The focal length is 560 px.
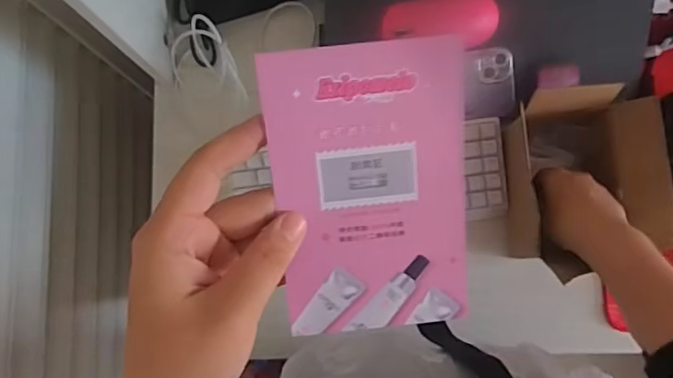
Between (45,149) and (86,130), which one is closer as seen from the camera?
(45,149)

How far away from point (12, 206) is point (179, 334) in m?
0.511

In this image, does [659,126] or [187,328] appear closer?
[187,328]

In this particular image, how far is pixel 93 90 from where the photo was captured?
0.831 metres

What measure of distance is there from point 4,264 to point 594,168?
641 millimetres

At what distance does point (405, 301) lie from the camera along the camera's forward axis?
27.4cm

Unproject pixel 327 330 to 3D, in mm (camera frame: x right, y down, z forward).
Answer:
(-4, 70, 275)

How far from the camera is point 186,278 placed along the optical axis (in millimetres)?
236

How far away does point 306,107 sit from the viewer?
0.796ft

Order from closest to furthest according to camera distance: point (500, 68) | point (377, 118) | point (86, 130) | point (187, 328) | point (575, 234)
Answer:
point (187, 328), point (377, 118), point (575, 234), point (500, 68), point (86, 130)

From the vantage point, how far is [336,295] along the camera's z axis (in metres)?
0.272

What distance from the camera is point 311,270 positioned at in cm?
27.0

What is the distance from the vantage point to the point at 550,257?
0.507m

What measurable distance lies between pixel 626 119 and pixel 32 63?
2.208 feet

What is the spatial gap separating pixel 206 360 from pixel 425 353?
247mm

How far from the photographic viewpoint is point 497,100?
0.618 m

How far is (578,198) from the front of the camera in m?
0.490

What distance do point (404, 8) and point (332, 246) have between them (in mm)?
406

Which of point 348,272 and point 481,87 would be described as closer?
point 348,272

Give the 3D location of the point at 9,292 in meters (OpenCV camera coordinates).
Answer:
(-0.366, 0.116, 0.623)

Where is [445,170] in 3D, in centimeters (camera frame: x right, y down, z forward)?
(5.1, -0.9, 25.8)

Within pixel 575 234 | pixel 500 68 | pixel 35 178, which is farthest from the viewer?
pixel 35 178

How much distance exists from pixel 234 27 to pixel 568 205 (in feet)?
1.343
